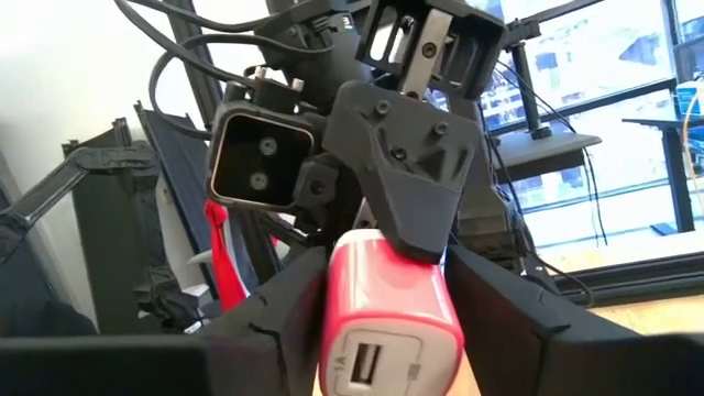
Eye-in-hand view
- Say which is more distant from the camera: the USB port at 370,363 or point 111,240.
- Point 111,240
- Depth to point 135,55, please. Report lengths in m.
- 2.55 m
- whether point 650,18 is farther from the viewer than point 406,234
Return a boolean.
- True
